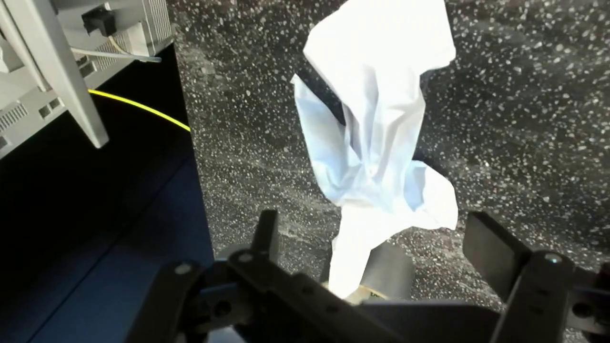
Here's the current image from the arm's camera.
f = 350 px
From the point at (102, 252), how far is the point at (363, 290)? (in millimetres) 600
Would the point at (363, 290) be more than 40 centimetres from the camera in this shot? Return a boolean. False
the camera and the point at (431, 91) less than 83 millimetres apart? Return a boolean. False
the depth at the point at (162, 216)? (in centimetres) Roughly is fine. 76
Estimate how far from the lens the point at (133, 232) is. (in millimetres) 725
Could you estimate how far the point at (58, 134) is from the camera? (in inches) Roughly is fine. 30
